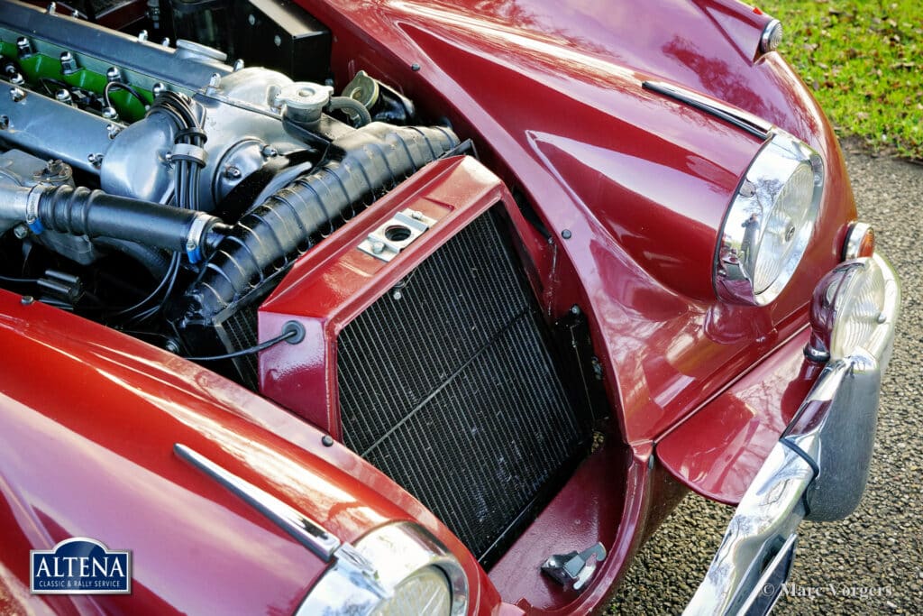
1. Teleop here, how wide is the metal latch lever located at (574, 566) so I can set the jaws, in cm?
4.1 centimetres.
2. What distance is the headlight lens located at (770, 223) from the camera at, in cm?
161.8 centimetres.
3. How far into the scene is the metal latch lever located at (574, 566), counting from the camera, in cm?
153.8 centimetres.
